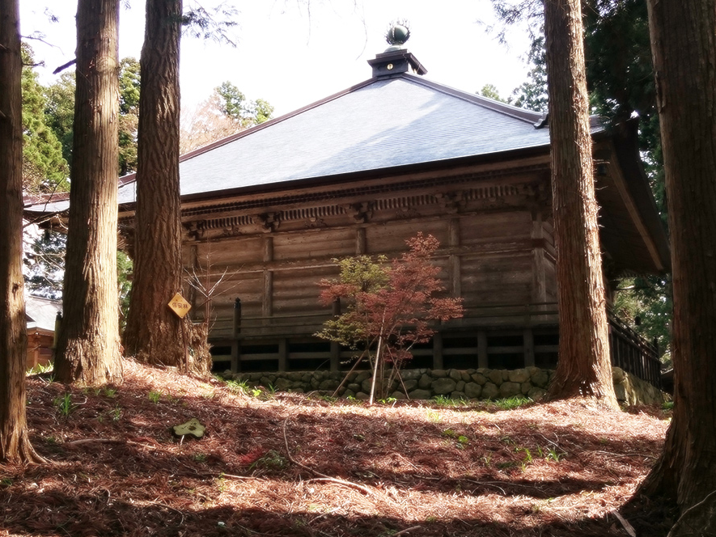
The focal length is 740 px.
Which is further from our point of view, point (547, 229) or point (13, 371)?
point (547, 229)

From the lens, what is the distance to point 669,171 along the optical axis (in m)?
3.90

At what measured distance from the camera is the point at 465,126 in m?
14.2

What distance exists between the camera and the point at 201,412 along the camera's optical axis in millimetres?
6289

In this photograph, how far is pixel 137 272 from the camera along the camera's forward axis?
855cm

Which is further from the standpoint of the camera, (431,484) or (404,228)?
(404,228)

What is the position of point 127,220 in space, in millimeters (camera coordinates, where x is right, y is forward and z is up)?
(-4799, 15522, 1008)

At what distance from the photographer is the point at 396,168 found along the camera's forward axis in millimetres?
12468

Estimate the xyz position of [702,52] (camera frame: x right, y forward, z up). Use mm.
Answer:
(1828, 3835, 1143)

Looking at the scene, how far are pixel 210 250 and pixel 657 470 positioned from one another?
1260 cm

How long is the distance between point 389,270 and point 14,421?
22.0 ft

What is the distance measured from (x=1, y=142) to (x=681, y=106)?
386cm

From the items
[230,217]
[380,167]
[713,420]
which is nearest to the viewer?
[713,420]

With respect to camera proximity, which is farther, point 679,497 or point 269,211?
point 269,211

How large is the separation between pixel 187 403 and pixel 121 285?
19651mm

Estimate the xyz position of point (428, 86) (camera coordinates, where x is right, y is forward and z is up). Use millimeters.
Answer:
(1799, 18694, 4660)

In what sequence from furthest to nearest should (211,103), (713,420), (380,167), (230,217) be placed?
(211,103) > (230,217) > (380,167) > (713,420)

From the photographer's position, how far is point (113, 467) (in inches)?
179

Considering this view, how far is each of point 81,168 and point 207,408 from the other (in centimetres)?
281

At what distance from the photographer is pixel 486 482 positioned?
5.10 m

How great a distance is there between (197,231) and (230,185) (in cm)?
155

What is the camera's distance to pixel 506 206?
511 inches

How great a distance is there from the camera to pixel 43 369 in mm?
8736
